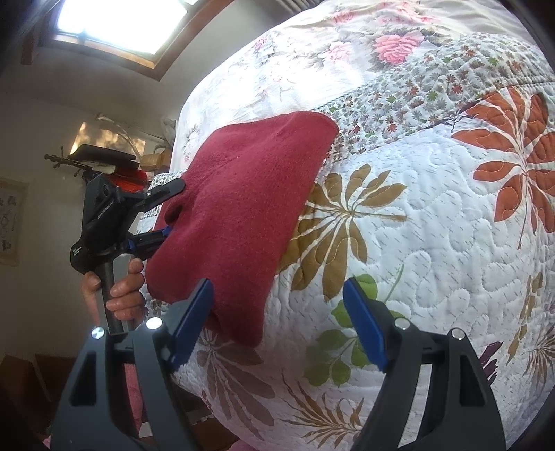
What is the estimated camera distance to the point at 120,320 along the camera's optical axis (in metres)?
0.169

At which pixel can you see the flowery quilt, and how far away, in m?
(433, 243), 0.111 m

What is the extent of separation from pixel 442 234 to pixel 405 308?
0.178 feet

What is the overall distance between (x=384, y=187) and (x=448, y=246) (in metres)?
0.068

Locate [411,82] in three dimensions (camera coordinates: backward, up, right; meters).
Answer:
(-0.177, 0.179, 0.164)

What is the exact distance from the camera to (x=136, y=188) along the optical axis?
6.538 ft

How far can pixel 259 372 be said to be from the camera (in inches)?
6.86

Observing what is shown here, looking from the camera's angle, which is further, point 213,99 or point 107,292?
point 213,99

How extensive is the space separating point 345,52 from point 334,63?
53 millimetres

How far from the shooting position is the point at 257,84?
66.2 centimetres

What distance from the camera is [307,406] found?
141 mm

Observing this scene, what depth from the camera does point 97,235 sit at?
0.165m

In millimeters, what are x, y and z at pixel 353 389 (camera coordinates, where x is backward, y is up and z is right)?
(-121, -124, 57)

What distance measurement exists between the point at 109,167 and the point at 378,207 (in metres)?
2.305

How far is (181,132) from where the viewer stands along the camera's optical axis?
3.501ft

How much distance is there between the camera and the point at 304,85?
1.639ft

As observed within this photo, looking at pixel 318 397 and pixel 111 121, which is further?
pixel 111 121
